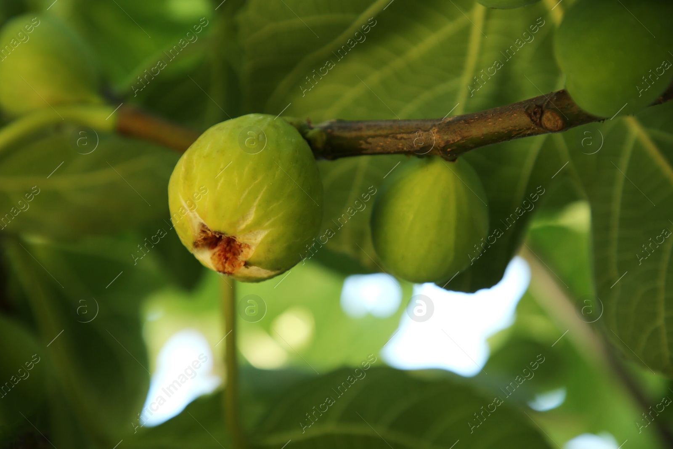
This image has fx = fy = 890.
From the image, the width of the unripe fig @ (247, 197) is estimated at 1.6 inches.
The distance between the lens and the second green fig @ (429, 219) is 9.9 inches.
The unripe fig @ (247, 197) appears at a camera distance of 8.8 inches.
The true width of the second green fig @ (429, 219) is 1.5 inches.
